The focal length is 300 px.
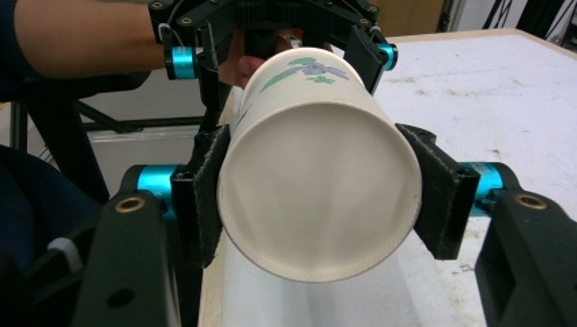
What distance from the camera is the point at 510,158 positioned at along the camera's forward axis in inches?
10.92

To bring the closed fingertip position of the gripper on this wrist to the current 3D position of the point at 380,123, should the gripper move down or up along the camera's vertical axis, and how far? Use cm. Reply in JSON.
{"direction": "up", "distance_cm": 1.7}

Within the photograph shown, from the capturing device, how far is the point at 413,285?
7.45 inches

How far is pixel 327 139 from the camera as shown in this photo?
7.7 centimetres

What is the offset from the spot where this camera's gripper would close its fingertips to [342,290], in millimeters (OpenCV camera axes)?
(26, 75, 77)

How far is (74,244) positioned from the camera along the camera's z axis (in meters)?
0.07

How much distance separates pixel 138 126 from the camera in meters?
1.41

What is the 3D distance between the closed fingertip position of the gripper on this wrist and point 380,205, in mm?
35

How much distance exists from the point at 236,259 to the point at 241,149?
0.15m

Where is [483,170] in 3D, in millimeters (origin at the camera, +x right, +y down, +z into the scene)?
(51, 2, 77)

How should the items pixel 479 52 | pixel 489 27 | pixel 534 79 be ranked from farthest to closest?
1. pixel 489 27
2. pixel 479 52
3. pixel 534 79

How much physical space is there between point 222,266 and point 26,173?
268 millimetres

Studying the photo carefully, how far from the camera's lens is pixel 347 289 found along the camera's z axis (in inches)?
7.45

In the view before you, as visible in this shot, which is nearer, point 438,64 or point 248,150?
point 248,150

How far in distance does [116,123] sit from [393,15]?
5.238 ft

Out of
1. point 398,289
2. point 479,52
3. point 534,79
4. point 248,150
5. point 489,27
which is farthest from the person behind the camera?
point 489,27

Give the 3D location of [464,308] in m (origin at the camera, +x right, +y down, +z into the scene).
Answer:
(0.106, 0.088, 0.177)

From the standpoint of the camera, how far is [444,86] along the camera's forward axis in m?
0.39

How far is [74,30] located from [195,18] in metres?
0.22

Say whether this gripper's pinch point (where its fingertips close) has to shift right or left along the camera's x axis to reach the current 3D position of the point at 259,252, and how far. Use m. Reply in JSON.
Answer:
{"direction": "left", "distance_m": 0.018}

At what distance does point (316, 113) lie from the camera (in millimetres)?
75

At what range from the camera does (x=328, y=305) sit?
182 millimetres

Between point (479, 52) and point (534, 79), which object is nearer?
point (534, 79)

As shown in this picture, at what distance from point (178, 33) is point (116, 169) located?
126.2 centimetres

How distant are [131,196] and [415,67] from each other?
45.8cm

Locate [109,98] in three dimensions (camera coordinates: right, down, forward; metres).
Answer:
(-1.025, -0.367, 1.684)

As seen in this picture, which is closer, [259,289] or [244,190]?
[244,190]
